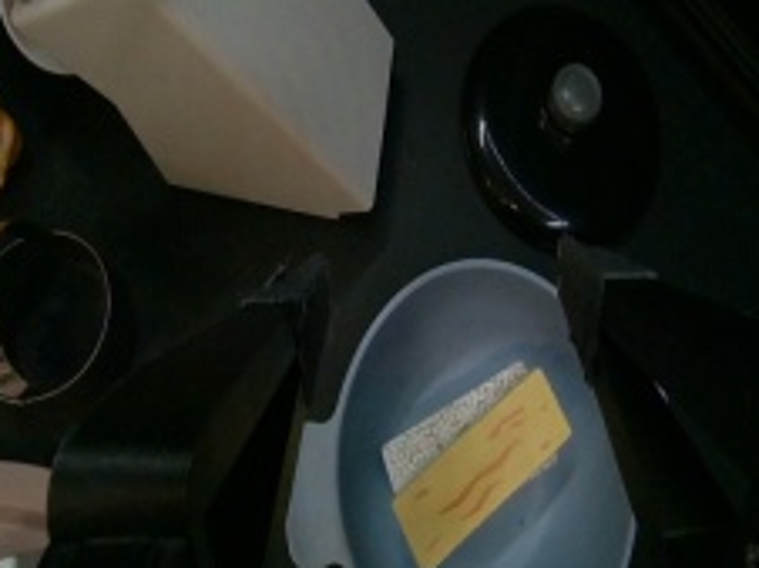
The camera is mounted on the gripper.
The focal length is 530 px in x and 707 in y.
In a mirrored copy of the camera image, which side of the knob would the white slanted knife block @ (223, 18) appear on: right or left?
right
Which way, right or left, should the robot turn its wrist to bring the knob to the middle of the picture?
right
